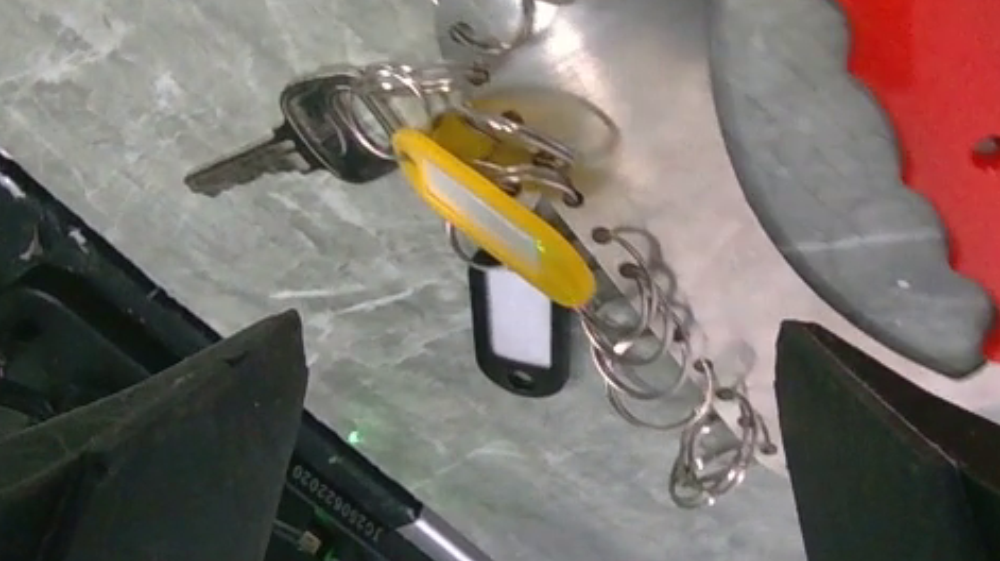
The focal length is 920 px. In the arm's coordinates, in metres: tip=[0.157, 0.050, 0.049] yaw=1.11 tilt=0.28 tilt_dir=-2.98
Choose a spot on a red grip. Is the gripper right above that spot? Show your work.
Red grip: pixel (950, 58)
Going straight down, the gripper lands at: (559, 268)
Gap right in the image ≈ 0.062 m
Gap up in the image ≈ 0.035 m
Image right, in the arm's axes = (cos(yaw), sin(yaw)) = (cos(1.11), sin(1.11)) = (0.445, 0.896)
Image up, in the arm's axes = (-sin(yaw), cos(yaw)) = (-0.896, 0.445)
Move = gap right × image right + gap up × image up = 0.062 × (0.445, 0.896) + 0.035 × (-0.896, 0.445) = (-0.004, 0.071) m
New position = tip + move = (0.157, 0.050) + (-0.004, 0.071) = (0.153, 0.121) m
Distance to move = √((-0.004)² + 0.071²) = 0.071 m
Lined up (within 0.02 m)? 0.071 ≥ 0.02, so no
